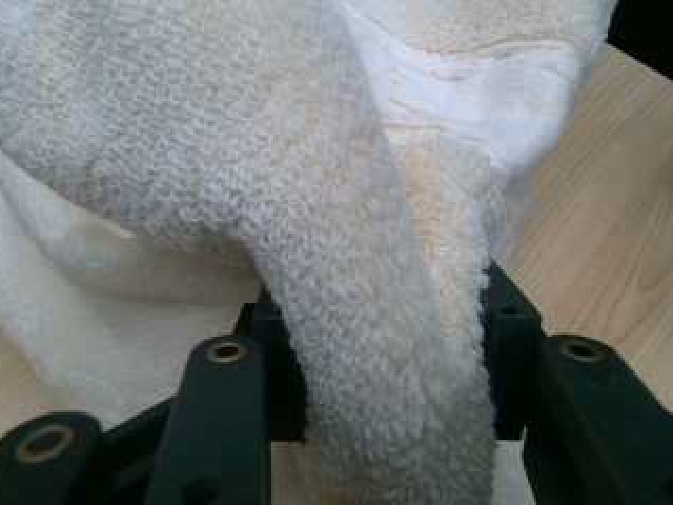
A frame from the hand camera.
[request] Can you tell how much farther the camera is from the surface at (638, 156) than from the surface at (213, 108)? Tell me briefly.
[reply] The surface at (638, 156) sits 20.8 centimeters further back.
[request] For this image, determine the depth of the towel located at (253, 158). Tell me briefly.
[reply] I'd estimate 7.3 centimeters.
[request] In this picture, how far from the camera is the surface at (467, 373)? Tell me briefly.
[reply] Around 7.7 centimeters.
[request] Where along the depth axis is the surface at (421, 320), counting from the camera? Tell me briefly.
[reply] Its depth is about 7.4 centimeters.
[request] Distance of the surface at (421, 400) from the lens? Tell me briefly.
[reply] Roughly 7.1 centimeters.
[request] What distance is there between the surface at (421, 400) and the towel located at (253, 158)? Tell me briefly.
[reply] Close to 4.7 centimeters.
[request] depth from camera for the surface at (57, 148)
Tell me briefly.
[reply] The surface at (57, 148) sits about 7.7 centimeters away.
